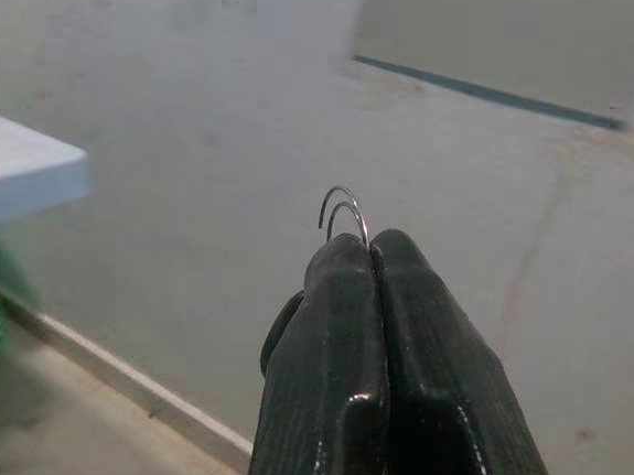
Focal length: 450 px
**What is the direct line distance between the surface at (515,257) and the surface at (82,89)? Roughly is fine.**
31 inches

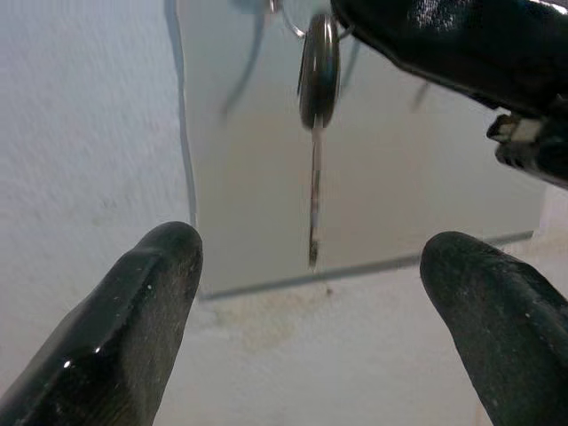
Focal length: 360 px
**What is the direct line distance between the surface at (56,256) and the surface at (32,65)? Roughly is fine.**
4 inches

